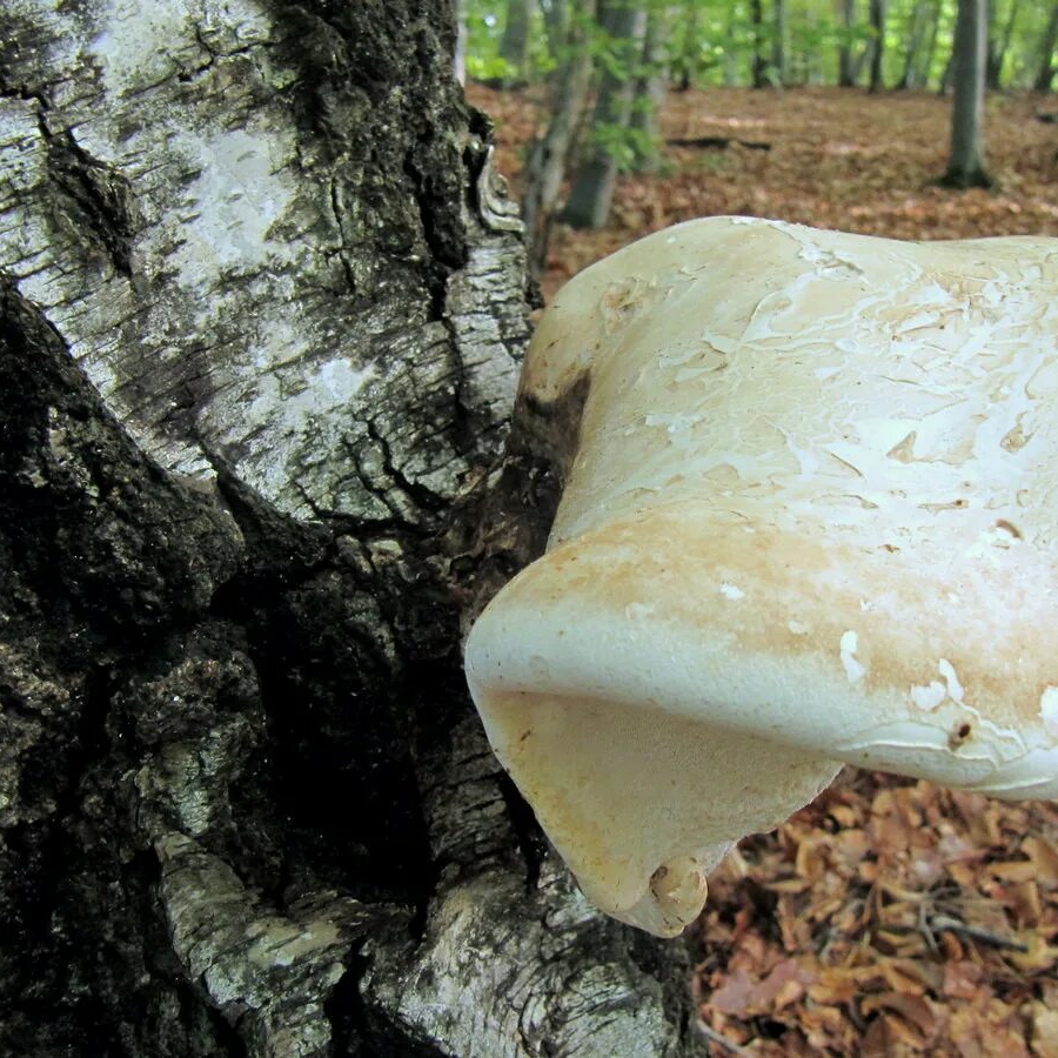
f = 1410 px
**depth from camera for the fallen branch located at x=952, y=929
In inches, please.**
46.6

**Say the depth of the spot at pixel x=148, y=194. In inches, please.**
24.3

**What's the z-distance of the spot at pixel x=146, y=335 from the camera? In inches, please.**
24.5

**How far is the spot at pixel x=60, y=357 from where the picture was taken? In inches, please.**
23.5

**What's the z-distance of the spot at pixel x=508, y=536 from the camera? In inches, please.**
27.4

